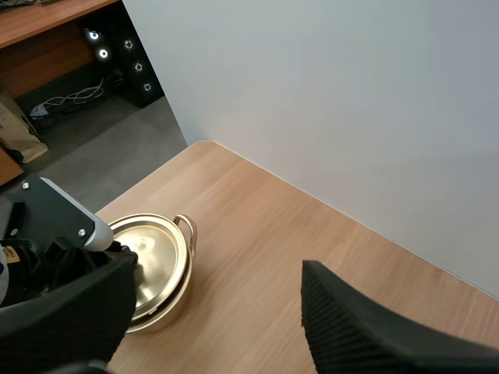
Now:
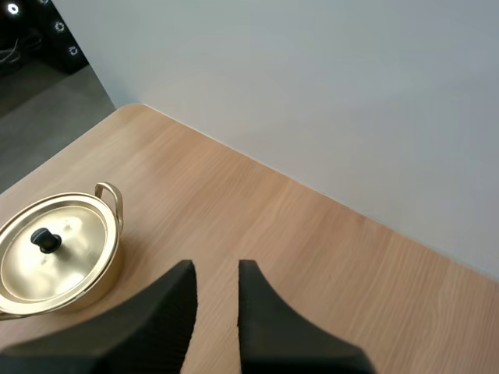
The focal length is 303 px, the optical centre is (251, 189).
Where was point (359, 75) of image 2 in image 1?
[446, 128]
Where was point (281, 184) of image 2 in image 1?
[349, 227]
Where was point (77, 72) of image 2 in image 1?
[148, 106]
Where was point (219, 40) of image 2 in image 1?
[298, 89]
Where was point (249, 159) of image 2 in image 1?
[315, 200]
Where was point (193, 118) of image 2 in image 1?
[261, 157]
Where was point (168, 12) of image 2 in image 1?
[250, 64]
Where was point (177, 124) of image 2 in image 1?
[245, 161]
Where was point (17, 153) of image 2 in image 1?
[92, 176]
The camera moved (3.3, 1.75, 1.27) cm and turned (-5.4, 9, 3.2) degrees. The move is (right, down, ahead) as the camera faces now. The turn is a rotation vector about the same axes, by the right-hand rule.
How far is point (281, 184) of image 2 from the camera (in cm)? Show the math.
In image 1: (349, 227)
Lens distortion: small
Corrected for the turn = (349, 227) rotated by (5.4, -9, -3.2) degrees = (299, 193)
Disparity in x = 299 - 281 = 18 px
Pixels from centre = 299 - 251 = 48 px
Depth = (focal length * move right - pixels from centre * move ahead) / disparity = (303 * 3.3 - 48 * 1.27) / 18 = (999.9 - 60.96) / 18 = 938.94 / 18 = 52.2 cm
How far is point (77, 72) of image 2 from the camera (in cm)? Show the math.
In image 1: (148, 106)
Lens distortion: small
Corrected for the turn = (148, 106) rotated by (5.4, -9, -3.2) degrees = (81, 75)
Disparity in x = 81 - 77 = 4 px, too small to triangulate
Depth ≈ 217.2 cm
